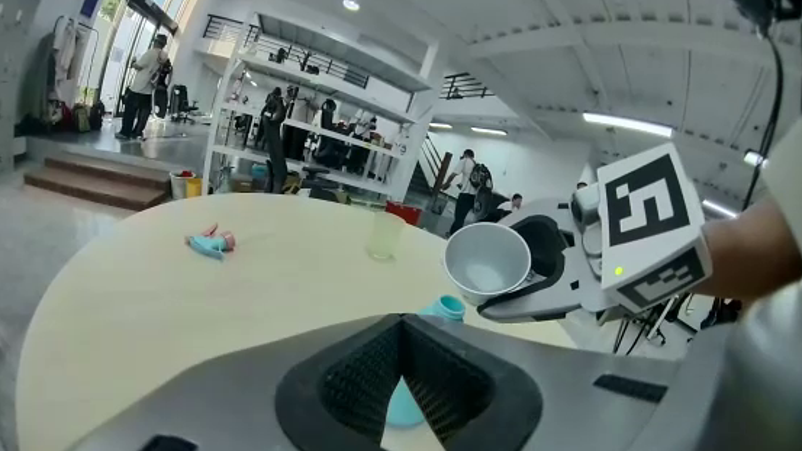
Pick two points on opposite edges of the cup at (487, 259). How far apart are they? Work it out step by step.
True span ≈ 8.0 cm
Edge pixels: (449, 275), (527, 243)
Span in the image = √((527 - 449)² + (275 - 243)²) = 84 px
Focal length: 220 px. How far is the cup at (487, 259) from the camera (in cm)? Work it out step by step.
Depth = focal length × true span / span in the image = 220 × 8.0 / 84 = 21.0 cm
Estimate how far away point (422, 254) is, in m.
0.627
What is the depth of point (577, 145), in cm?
378.8
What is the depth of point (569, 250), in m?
0.153
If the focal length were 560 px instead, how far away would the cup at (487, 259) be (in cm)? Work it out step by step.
Depth = focal length × true span / span in the image = 560 × 8.0 / 84 = 53.3 cm
